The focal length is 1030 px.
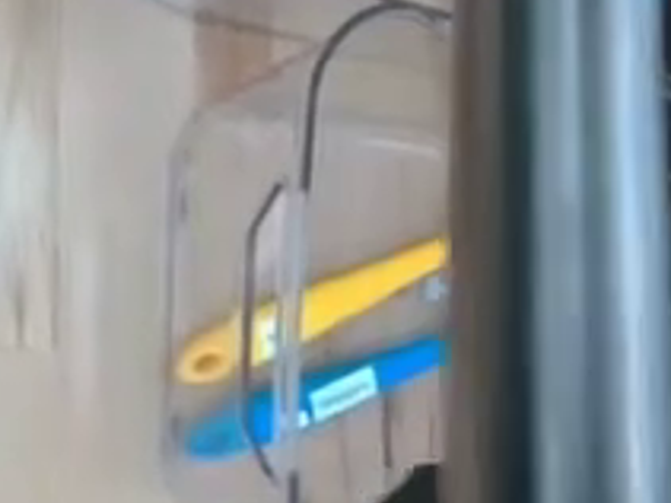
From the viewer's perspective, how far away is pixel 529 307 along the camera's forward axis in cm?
7.3

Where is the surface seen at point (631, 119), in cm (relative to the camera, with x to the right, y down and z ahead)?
(2.3, -1.0, 7.8)

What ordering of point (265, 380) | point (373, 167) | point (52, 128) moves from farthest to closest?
point (373, 167), point (265, 380), point (52, 128)

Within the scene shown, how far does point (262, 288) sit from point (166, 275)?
35 mm

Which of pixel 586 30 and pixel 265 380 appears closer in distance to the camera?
pixel 586 30

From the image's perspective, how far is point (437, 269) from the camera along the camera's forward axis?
38.8cm

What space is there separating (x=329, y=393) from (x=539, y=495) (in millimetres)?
294

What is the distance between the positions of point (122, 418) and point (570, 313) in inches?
11.16

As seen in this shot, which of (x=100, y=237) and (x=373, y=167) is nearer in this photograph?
(x=100, y=237)

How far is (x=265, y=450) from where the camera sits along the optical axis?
36.4 centimetres

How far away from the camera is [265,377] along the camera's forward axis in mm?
357

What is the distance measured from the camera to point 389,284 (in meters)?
0.375

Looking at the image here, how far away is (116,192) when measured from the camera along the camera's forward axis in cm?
33.9

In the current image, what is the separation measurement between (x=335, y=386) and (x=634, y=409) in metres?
0.294

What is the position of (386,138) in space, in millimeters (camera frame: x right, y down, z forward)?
(20, -42, 391)

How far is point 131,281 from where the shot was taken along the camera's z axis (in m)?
0.341

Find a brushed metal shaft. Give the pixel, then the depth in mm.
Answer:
(554, 167), 76 mm

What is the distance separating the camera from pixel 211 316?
13.96 inches
